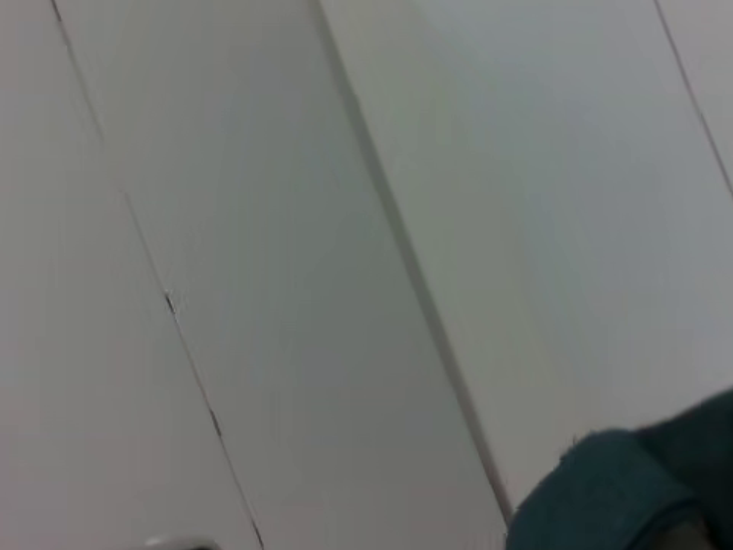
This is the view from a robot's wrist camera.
pixel column 345, row 107 depth (from camera) (centimeters) = 153
nearer of pixel column 585, row 297 and pixel column 697, row 265 = pixel column 697, row 265
pixel column 31, row 546 distance from viewpoint (centimeters) = 143
nearer of pixel column 517, row 291 and pixel column 300, row 451 = pixel column 517, row 291
pixel column 605, row 115 z distance from camera (centimeters) = 78
distance pixel column 517, row 291 to pixel column 300, row 451 (centimeters) = 52
3D dist pixel column 585, row 297 to pixel column 31, row 546 (centimeters) = 96
